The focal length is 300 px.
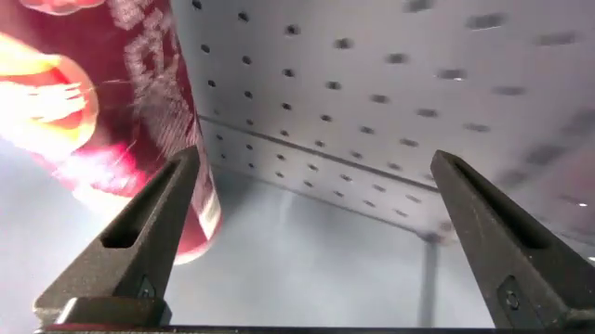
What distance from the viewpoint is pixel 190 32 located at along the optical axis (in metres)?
0.17

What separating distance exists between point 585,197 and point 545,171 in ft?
0.10

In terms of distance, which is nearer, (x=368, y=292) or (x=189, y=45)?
(x=189, y=45)

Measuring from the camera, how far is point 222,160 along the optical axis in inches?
10.78

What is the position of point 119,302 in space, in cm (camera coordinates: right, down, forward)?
(-3.7, 2.8, 6.3)

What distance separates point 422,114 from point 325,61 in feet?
0.19

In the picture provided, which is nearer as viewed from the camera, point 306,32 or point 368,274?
point 306,32

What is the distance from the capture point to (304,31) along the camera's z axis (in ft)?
0.46

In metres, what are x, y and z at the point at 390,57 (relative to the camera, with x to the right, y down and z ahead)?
(0.043, -0.049, 0.137)

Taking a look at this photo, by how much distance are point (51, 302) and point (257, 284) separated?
0.617 ft

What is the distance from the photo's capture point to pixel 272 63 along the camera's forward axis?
6.46 inches

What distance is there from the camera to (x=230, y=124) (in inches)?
8.84

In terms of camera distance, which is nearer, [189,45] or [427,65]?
[427,65]

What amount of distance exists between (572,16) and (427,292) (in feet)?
0.68

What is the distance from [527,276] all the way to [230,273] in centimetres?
21.0

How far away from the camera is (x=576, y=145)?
139 mm

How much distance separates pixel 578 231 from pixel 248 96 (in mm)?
222

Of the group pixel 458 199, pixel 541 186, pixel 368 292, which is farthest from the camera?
pixel 368 292

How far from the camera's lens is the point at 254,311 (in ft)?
0.75

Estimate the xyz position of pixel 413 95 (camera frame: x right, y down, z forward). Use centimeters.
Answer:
(5.7, -3.5, 14.9)

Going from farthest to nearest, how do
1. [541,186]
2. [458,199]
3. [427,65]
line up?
[541,186], [427,65], [458,199]

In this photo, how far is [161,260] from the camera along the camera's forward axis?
87 millimetres

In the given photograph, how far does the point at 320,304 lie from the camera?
23.3cm
